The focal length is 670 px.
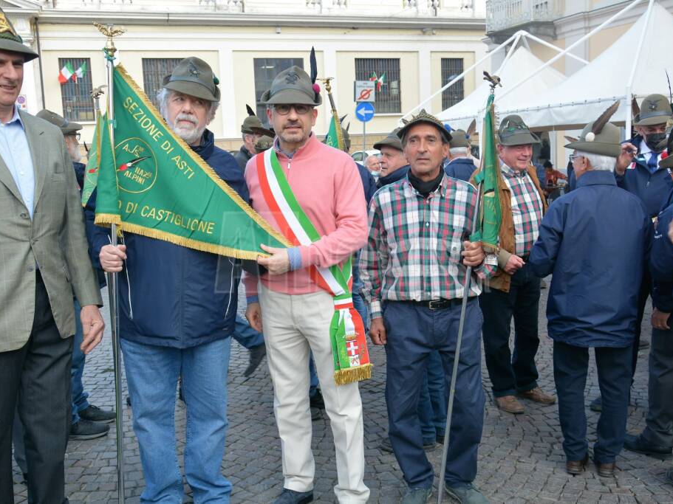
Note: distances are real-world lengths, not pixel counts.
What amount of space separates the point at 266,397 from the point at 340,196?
99.0 inches

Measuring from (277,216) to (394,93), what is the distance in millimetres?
29760

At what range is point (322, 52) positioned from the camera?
1216 inches

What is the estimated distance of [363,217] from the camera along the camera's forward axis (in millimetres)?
3351

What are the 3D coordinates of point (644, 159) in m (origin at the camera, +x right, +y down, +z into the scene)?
(2.49, -0.75, 5.34)

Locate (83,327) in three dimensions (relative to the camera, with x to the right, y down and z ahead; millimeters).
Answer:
(-1172, 350, 3123)

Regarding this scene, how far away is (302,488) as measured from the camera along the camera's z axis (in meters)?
3.55

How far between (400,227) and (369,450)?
161 centimetres

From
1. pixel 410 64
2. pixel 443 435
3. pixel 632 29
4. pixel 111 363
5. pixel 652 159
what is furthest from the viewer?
pixel 410 64

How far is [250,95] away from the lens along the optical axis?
30.3 m

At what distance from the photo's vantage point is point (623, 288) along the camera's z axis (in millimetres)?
3771

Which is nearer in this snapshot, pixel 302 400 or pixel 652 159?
pixel 302 400

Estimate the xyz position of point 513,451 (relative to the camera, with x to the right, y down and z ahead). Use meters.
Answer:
(1.12, 1.27, 4.21)

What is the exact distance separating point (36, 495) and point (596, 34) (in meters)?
18.7

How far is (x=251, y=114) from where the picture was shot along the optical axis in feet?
24.1

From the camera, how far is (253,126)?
6.51 meters

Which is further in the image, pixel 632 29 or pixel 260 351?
pixel 632 29

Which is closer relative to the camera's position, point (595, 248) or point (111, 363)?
point (595, 248)

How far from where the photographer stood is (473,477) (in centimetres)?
357

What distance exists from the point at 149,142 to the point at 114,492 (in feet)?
6.58

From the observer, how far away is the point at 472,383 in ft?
11.6

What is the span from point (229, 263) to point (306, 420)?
94 centimetres

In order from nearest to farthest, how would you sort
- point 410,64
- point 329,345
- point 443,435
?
point 329,345, point 443,435, point 410,64
